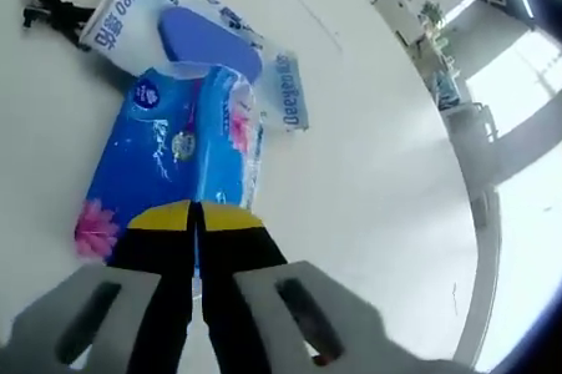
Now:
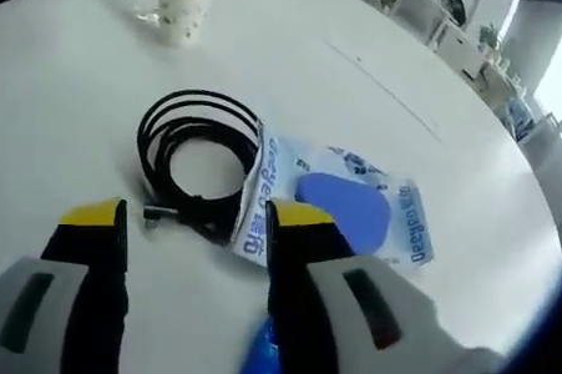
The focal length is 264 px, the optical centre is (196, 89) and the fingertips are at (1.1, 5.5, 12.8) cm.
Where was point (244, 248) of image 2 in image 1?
[95, 39]
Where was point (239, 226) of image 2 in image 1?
[94, 21]
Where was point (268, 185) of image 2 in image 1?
out of view
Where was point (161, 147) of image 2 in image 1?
out of view
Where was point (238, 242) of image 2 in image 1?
[91, 33]
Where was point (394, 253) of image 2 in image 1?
[263, 106]
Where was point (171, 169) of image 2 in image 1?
out of view
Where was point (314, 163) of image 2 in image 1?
[184, 1]
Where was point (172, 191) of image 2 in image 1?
[51, 0]
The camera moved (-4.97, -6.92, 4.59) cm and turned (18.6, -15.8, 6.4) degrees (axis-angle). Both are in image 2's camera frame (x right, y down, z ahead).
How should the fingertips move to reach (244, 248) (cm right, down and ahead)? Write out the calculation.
In image 1: (95, 39)
Lens distortion: too large to triangulate
Depth by eye ≈ 14.0 cm
Right of the camera ≈ 3.0 cm
Down from the camera ≈ 9.9 cm
From the fingertips = (right, down, depth) - fingertips = (3.0, 9.9, 14.0) - (1.1, 5.5, 12.8) = (1.9, 4.4, 1.2) cm
Would the fingertips close on that exact spot? no
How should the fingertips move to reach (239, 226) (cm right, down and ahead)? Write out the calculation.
In image 1: (94, 21)
Lens distortion: too large to triangulate
Depth by eye ≈ 14.7 cm
Right of the camera ≈ 2.7 cm
Down from the camera ≈ 8.6 cm
From the fingertips = (right, down, depth) - fingertips = (2.7, 8.6, 14.7) - (1.1, 5.5, 12.8) = (1.6, 3.1, 1.9) cm
Would the fingertips close on that exact spot? no
